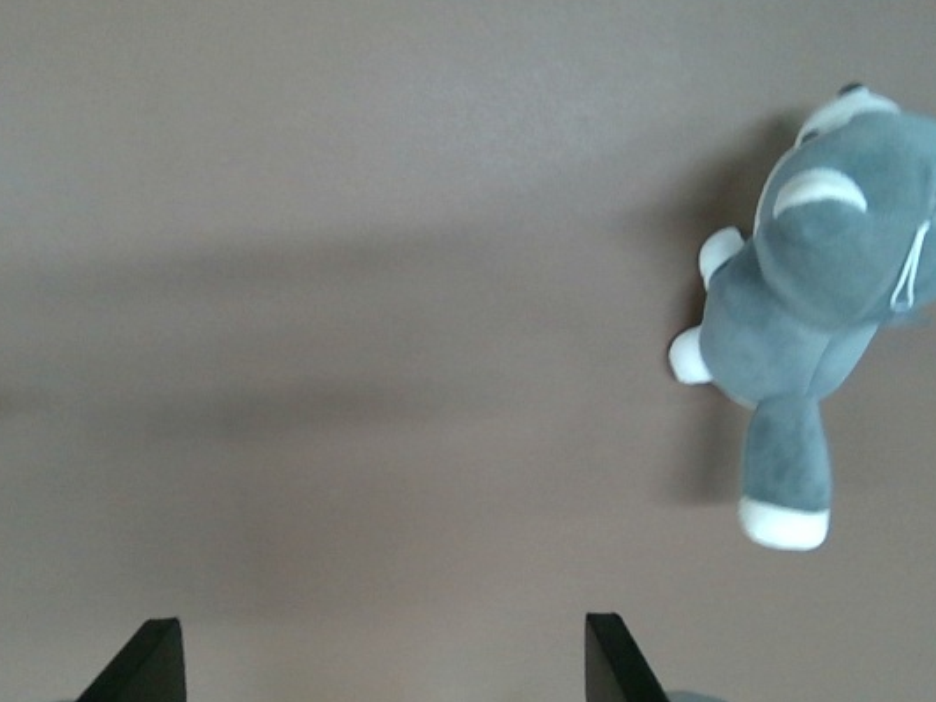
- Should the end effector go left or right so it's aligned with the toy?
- Relative to the end effector, the toy falls on the right.
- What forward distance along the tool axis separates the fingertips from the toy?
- The axial distance from the jaws to the toy is 17.9 cm.
